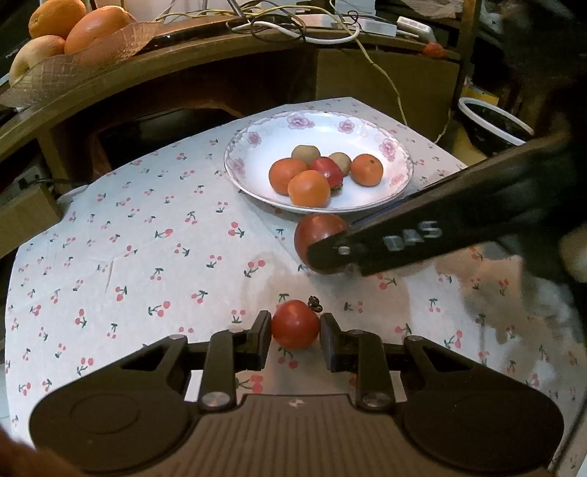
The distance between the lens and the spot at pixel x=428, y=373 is seven centimetres.
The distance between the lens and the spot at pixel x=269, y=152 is twenty-nine centimetres.
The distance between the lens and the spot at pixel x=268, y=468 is four centimetres.
